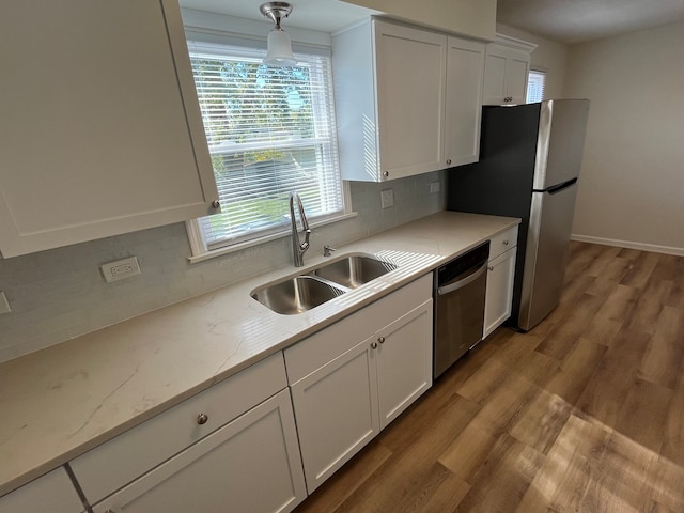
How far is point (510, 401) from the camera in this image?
1982 mm

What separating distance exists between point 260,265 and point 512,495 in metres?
1.57

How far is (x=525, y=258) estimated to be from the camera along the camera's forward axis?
242 centimetres

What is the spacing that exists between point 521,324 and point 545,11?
252 cm

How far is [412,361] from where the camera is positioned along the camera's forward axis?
5.96 ft

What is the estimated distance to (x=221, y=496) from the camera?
3.71ft

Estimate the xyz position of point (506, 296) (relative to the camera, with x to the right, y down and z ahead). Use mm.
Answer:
(1237, 302, 2539)

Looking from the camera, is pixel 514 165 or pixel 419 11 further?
pixel 514 165

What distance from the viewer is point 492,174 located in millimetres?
2445

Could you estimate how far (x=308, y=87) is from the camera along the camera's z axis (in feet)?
5.84

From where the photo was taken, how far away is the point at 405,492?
1.53 m

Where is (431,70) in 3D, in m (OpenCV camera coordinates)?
(0.50, -1.04, 1.89)

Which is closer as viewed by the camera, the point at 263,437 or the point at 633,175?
the point at 263,437

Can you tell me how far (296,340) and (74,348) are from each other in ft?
2.59

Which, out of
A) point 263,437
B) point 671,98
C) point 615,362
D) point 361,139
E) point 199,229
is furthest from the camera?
point 671,98

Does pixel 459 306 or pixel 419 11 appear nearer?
pixel 419 11

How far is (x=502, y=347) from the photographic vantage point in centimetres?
246

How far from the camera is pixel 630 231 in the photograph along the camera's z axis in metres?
4.12

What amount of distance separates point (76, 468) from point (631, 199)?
17.6 feet

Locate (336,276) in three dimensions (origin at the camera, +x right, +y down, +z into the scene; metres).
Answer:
(-0.03, 0.11, 1.93)

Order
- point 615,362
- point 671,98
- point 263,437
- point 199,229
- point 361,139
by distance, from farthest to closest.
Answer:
point 671,98
point 615,362
point 361,139
point 199,229
point 263,437

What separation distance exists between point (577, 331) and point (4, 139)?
3290 mm

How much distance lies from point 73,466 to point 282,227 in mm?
1255
